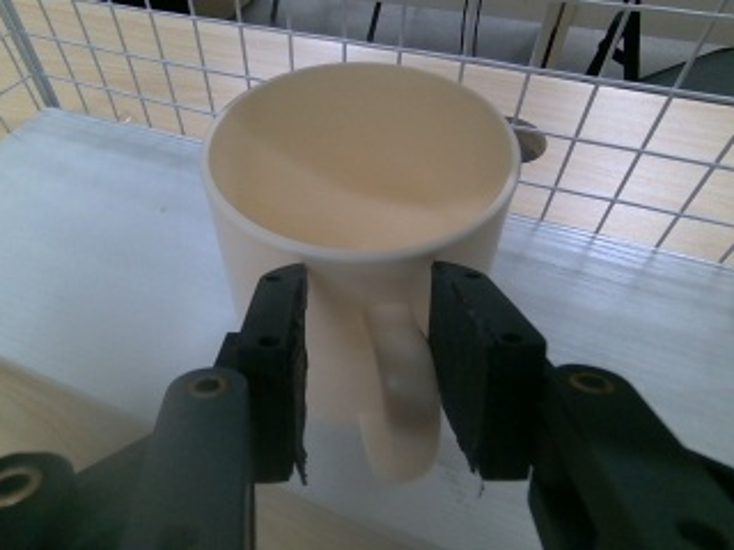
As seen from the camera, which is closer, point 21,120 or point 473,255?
point 473,255

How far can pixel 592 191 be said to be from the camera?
0.281m

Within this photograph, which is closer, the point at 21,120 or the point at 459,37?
the point at 21,120

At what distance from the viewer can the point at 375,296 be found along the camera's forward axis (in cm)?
10.5

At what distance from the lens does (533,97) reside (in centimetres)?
34.5

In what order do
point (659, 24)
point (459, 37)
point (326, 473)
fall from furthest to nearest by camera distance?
point (459, 37)
point (659, 24)
point (326, 473)

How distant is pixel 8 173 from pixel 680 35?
1.833m

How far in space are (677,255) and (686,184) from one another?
0.256 feet

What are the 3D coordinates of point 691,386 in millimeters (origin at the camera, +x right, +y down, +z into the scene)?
(116, 40, 189)

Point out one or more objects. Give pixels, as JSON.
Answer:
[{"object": "mug", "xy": [361, 218]}]

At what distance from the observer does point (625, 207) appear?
269mm

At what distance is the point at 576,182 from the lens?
0.940ft

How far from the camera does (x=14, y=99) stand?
0.335 metres

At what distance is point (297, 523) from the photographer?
6.57 inches

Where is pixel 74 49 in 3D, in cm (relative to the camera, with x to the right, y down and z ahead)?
(-23.8, -18.4, 38.4)

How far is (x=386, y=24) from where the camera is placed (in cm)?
197.3

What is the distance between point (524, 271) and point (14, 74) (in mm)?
397

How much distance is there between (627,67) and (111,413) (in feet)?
3.208
